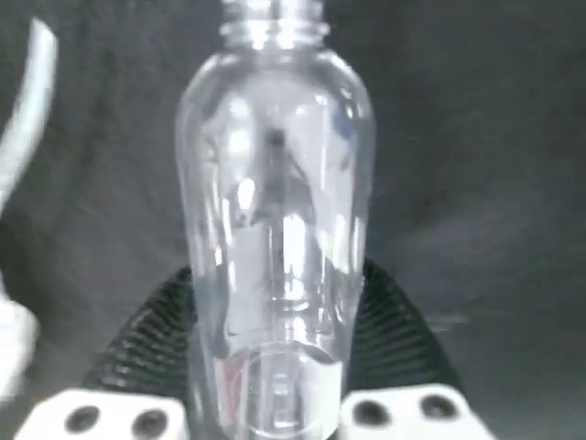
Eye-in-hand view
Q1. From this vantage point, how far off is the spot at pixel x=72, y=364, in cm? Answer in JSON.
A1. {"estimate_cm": 16.4}

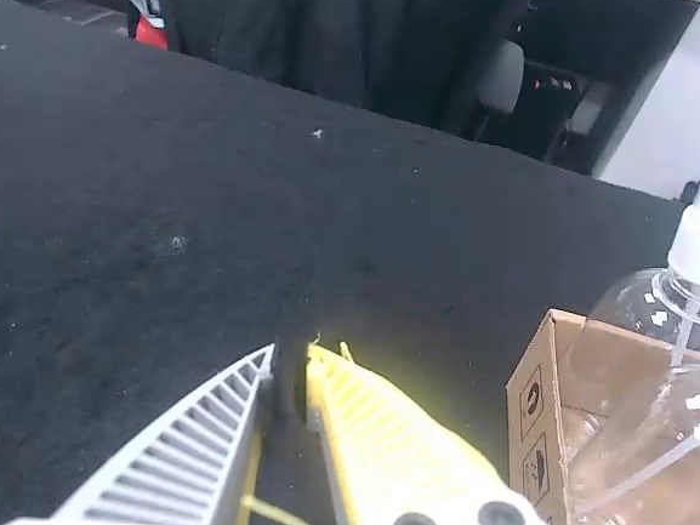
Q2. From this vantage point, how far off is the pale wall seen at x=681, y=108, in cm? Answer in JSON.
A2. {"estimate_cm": 164.1}

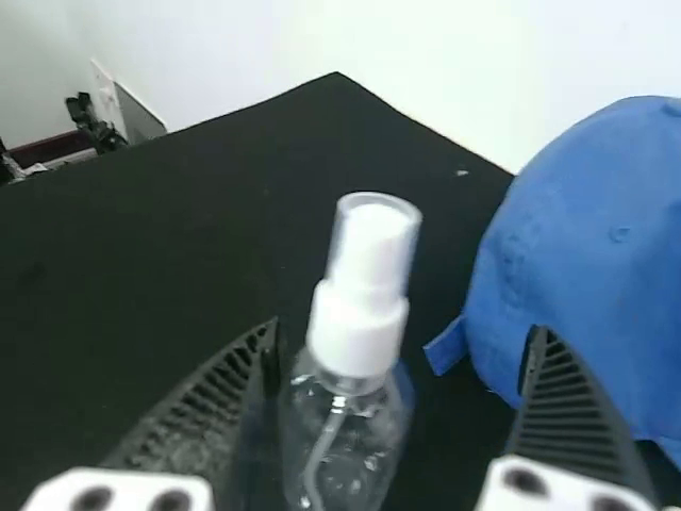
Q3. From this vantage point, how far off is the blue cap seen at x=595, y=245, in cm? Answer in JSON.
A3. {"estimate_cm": 18.6}

